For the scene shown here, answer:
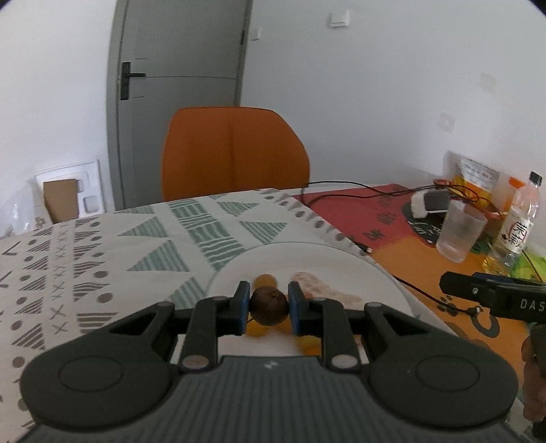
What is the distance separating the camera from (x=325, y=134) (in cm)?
104.1

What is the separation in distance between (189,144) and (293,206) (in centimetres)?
35.1

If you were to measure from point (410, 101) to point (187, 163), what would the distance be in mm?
718

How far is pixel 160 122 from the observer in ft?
4.420

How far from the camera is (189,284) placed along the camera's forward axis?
269 millimetres

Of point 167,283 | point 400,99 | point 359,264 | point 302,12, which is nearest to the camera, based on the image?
point 167,283

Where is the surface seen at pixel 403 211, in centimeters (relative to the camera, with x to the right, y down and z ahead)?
(32.2, -4.0, 55.8)

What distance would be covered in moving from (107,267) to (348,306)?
0.946 ft

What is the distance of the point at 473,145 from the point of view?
1.739 feet

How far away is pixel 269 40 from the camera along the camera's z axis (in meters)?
1.173

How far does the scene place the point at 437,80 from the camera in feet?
1.836

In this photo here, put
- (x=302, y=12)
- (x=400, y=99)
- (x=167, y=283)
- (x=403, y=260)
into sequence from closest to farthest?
(x=167, y=283)
(x=403, y=260)
(x=400, y=99)
(x=302, y=12)

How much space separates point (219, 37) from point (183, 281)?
161.7 centimetres

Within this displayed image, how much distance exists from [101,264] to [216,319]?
0.268m

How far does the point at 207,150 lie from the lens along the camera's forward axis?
670 mm

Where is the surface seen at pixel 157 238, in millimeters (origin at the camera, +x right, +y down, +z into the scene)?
(-162, 15, 335)

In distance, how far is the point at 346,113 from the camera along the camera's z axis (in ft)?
2.990

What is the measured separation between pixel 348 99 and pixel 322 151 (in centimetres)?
27.2

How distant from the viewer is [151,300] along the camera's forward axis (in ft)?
0.784

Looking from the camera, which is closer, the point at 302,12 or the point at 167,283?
the point at 167,283

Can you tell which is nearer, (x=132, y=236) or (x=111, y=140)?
(x=132, y=236)

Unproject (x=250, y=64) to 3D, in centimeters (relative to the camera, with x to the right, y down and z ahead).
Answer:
(-13.2, -103.9, 137.6)

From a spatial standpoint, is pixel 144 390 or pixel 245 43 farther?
pixel 245 43
